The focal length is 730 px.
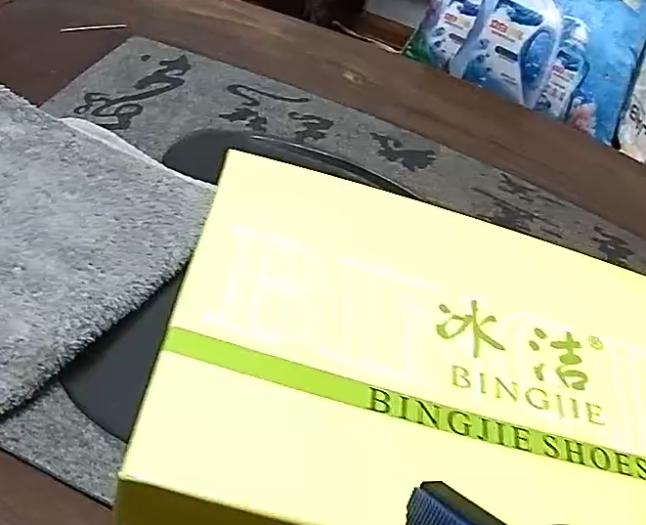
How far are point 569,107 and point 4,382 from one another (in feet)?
3.632

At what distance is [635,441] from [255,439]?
0.167 metres

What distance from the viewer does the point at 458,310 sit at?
1.028 feet

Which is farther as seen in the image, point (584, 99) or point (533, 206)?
point (584, 99)

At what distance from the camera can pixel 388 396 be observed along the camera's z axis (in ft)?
0.878

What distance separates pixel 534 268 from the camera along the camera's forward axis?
1.153 feet

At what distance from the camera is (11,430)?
313 millimetres

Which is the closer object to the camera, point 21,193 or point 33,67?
point 21,193

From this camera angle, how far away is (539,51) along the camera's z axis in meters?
1.175

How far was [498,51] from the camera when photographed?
1.194m

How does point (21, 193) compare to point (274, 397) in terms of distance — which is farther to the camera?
point (21, 193)

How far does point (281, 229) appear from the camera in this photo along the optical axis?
12.50 inches

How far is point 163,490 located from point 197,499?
0.036 ft

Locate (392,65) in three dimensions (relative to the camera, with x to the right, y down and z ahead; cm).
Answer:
(7.2, -19.1, 69.3)

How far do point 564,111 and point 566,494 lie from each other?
3.485 ft

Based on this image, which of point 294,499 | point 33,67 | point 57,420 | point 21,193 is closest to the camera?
point 294,499

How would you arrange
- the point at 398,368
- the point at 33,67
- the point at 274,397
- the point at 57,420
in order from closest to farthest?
the point at 274,397
the point at 398,368
the point at 57,420
the point at 33,67

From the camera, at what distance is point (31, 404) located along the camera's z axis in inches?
12.86

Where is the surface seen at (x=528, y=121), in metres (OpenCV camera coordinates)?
(0.203, -0.137, 0.685)

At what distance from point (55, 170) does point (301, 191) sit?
0.188 m

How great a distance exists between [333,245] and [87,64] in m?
0.351

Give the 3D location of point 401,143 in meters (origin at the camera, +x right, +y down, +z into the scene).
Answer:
(0.065, -0.096, 0.587)

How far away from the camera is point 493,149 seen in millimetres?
624
